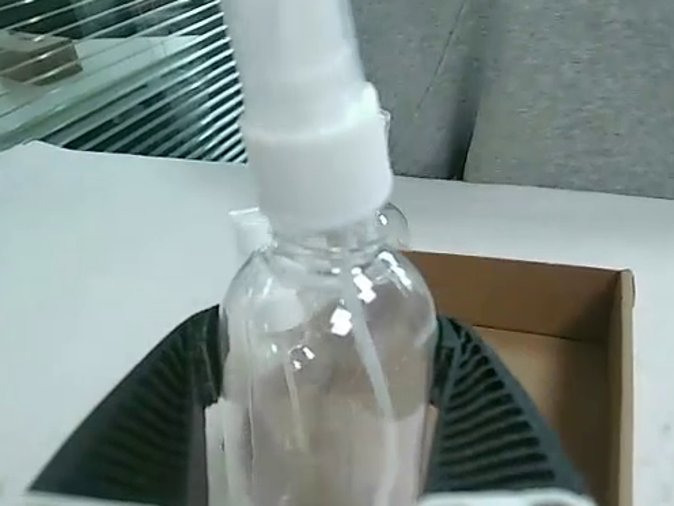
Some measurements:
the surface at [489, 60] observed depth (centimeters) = 45.7
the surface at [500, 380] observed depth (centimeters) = 10.5
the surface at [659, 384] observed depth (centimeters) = 31.8
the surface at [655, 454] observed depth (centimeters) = 28.5
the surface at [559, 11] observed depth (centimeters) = 41.3
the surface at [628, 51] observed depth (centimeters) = 41.6
